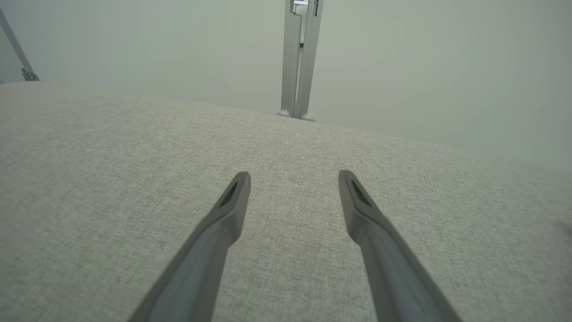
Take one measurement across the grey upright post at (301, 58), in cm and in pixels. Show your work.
True size ≈ 7.7 cm
Edges: (282, 57), (315, 60)
Apparent size = √((315 - 282)² + (60 - 57)²) = 33 px
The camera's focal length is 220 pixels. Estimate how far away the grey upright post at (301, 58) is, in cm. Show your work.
Depth = focal length × true size / apparent size = 220 × 7.7 / 33 = 51.3 cm
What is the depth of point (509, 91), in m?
0.444
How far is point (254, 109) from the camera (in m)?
0.629
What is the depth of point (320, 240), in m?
0.142
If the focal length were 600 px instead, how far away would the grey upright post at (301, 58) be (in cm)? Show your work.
Depth = focal length × true size / apparent size = 600 × 7.7 / 33 = 140.0 cm
